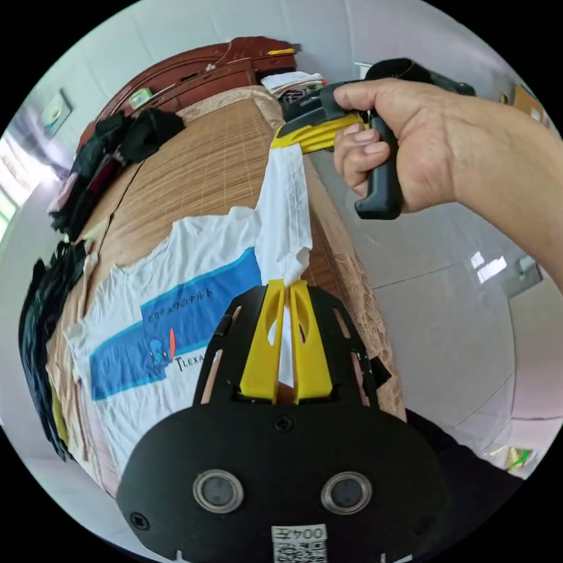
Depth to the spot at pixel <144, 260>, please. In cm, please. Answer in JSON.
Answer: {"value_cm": 42.6}
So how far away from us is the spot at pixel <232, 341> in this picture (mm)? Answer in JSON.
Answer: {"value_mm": 77}
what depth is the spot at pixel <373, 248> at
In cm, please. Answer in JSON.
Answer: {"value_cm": 106.4}
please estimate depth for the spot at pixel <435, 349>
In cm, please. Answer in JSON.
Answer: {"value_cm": 78.6}
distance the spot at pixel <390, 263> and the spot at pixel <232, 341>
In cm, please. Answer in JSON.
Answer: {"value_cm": 118.7}
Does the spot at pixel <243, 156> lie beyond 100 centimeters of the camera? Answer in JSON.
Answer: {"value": false}
